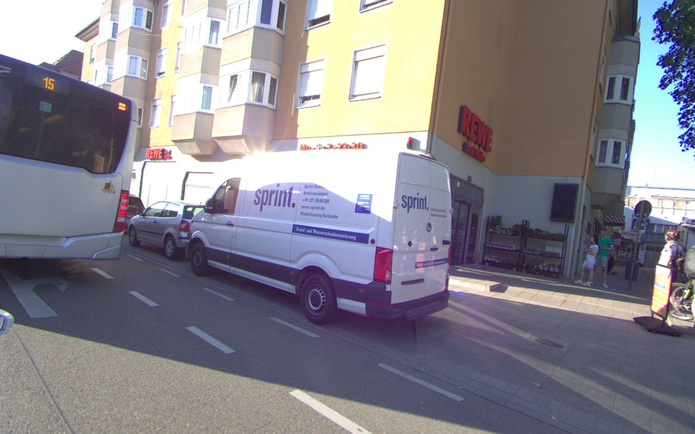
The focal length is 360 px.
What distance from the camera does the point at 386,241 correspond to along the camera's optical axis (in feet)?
15.1

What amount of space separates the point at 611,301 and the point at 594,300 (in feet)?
1.82

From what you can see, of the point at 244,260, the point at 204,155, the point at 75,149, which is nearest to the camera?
the point at 75,149

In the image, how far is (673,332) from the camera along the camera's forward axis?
239 inches

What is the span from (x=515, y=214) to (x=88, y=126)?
13895mm

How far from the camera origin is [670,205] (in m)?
48.6

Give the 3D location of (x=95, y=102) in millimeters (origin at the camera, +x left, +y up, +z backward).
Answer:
(3888, 1831, -5462)

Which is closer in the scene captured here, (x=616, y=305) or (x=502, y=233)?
(x=616, y=305)

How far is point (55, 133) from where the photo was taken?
5127 mm

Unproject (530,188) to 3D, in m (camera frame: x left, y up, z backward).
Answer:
(-7.11, 1.46, -14.04)

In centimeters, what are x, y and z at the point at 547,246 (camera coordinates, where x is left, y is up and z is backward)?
(-741, -71, -1331)

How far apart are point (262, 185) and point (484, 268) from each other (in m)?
9.79

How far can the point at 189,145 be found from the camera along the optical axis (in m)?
16.1

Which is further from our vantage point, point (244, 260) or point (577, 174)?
point (577, 174)

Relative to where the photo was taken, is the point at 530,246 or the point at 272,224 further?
the point at 530,246

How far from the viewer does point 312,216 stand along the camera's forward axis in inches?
213

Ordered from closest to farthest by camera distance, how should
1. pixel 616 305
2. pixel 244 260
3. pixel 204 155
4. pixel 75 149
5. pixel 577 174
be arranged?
pixel 75 149 < pixel 244 260 < pixel 616 305 < pixel 577 174 < pixel 204 155

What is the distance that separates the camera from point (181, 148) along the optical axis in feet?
55.2

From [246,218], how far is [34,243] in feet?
9.81

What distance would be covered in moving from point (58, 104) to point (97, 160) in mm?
864

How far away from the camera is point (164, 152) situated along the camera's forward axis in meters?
19.4

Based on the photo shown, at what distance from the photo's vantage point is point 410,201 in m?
4.76

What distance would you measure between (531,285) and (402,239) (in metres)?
7.21
